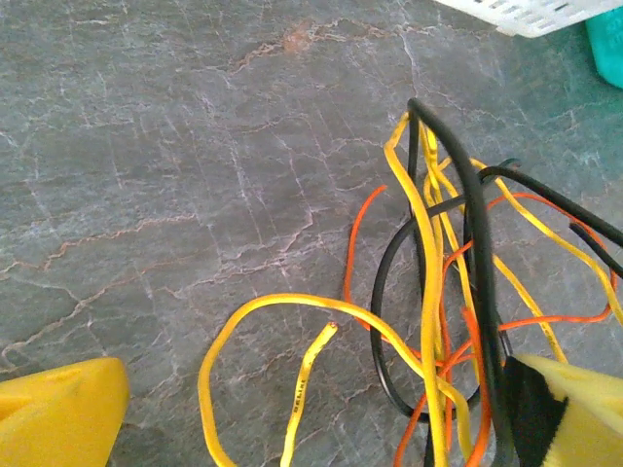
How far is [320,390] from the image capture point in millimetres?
125

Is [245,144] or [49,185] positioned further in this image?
[245,144]

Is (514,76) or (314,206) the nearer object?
(314,206)

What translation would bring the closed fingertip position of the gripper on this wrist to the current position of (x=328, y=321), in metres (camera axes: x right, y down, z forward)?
(0.006, -0.005, 0.039)

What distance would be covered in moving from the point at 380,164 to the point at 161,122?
86 mm

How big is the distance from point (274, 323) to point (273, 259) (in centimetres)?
2.1

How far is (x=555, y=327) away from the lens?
188 millimetres

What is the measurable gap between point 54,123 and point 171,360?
75 millimetres

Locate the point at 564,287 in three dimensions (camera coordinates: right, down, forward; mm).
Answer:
(135, 28, 198)

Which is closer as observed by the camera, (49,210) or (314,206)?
(49,210)

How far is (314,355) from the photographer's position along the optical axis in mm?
122

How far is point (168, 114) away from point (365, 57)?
0.094 meters

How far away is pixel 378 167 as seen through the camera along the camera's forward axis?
15.8 cm

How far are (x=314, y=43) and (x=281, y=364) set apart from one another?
127 millimetres

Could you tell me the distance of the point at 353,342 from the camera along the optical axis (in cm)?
13.5

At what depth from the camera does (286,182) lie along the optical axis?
0.137m

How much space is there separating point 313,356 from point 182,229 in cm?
5.7

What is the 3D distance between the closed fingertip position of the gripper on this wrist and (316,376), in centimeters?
3.4

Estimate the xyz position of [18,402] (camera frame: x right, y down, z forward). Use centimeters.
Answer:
(-5.5, 3.2, 7.2)

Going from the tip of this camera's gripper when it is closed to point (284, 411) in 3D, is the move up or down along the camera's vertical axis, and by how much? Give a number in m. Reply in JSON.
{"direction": "down", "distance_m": 0.020}

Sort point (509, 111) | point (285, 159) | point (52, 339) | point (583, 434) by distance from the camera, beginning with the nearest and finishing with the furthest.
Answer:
point (583, 434), point (52, 339), point (285, 159), point (509, 111)

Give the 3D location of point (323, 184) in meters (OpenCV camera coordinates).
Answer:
(0.006, -0.019, 0.144)

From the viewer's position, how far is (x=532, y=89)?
229 mm

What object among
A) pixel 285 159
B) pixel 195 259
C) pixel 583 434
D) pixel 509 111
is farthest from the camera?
pixel 509 111

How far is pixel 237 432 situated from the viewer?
0.110 meters

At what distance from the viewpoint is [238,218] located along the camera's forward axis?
0.412ft

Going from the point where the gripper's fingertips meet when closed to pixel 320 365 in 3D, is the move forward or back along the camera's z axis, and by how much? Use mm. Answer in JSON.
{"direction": "forward", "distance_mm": 33}
